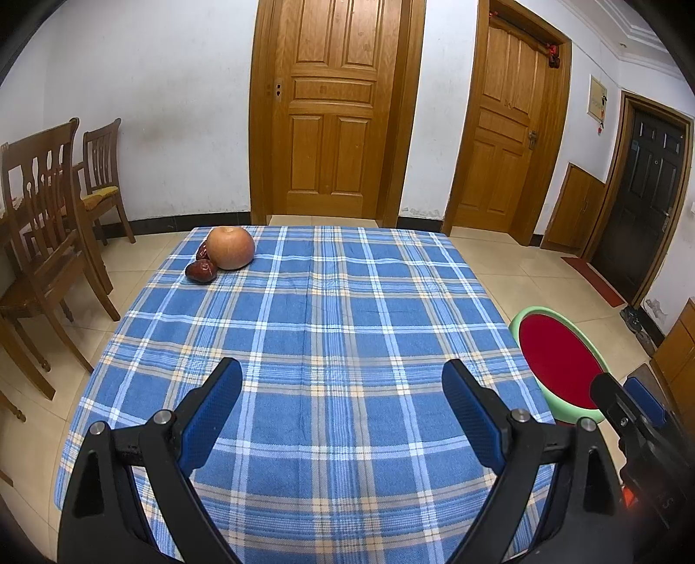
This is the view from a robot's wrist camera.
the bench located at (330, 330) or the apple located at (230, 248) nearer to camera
the bench
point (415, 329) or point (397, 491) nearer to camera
point (397, 491)
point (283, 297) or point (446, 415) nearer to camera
point (446, 415)
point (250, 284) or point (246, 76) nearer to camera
point (250, 284)
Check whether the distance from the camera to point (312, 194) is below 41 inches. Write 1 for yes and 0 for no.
0
